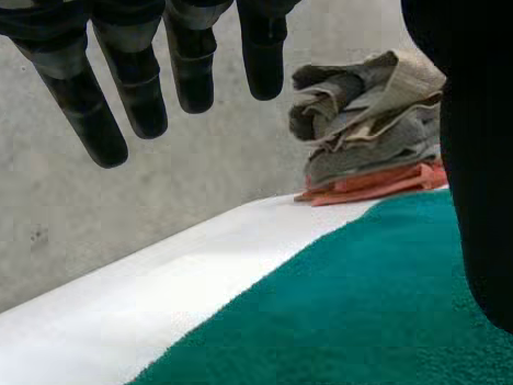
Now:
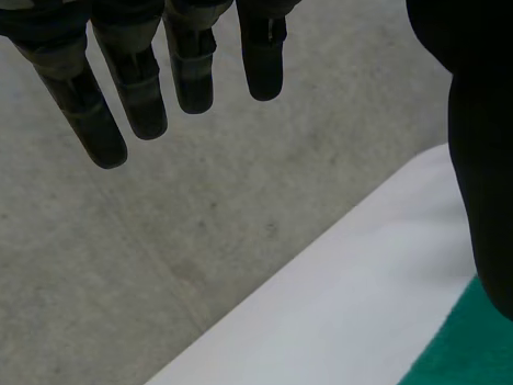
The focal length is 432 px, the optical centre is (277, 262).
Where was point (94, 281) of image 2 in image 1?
out of view
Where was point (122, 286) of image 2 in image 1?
out of view
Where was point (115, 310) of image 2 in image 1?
out of view
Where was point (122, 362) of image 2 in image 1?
out of view
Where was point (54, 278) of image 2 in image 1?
out of view
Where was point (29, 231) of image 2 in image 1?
out of view
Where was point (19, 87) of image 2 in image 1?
out of view
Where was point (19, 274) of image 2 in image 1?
out of view
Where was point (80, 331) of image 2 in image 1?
out of view
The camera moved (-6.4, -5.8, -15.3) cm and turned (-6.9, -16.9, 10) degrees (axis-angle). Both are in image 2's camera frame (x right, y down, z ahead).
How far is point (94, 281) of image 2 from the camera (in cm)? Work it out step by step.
Same point in image 1: out of view, so can't triangulate
Estimated depth ≈ 64.4 cm
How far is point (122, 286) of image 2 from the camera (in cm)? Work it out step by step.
Same point in image 1: out of view, so can't triangulate
Estimated depth ≈ 66.4 cm
